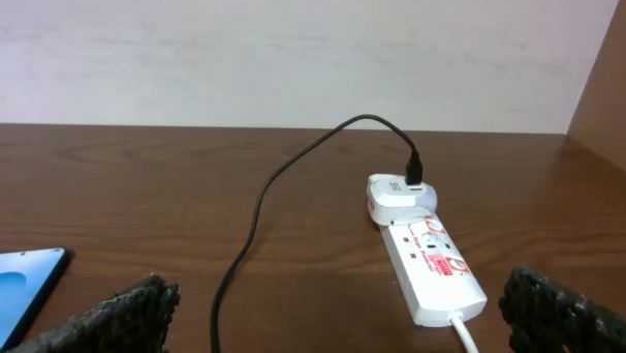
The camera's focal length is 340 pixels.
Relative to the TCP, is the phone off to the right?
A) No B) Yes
A
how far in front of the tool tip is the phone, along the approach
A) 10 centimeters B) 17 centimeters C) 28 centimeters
B
